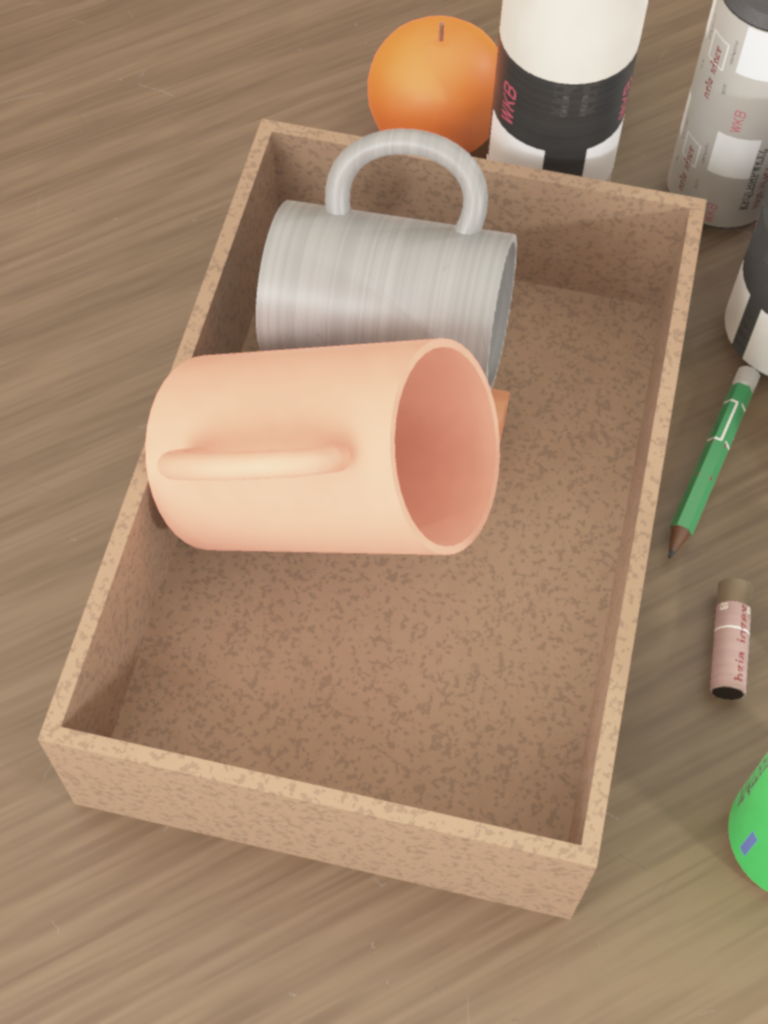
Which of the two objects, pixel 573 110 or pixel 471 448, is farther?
pixel 573 110

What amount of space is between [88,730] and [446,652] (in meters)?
0.151

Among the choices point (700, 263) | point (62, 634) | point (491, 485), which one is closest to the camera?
point (491, 485)

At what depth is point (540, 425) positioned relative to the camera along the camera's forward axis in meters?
0.675

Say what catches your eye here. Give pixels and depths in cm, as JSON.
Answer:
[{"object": "mug", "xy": [339, 456], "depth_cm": 51.4}]

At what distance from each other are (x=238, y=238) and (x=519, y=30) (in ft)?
0.480

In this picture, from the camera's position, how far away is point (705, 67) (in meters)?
0.661

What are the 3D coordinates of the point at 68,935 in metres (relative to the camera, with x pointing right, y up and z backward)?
(-0.120, -0.162, -0.567)

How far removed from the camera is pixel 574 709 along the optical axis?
61.0cm

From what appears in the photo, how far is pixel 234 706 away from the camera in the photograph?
60.9cm

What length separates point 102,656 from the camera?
564 mm

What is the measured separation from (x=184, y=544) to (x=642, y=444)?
0.661ft

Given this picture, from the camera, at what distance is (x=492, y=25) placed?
2.619ft

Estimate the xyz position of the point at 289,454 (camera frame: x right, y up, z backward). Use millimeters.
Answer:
(-32, 20, -505)

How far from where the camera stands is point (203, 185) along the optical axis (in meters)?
0.744

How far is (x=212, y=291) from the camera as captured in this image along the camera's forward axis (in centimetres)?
62.0

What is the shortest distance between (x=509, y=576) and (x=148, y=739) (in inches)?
6.56

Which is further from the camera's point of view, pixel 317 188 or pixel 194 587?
pixel 317 188
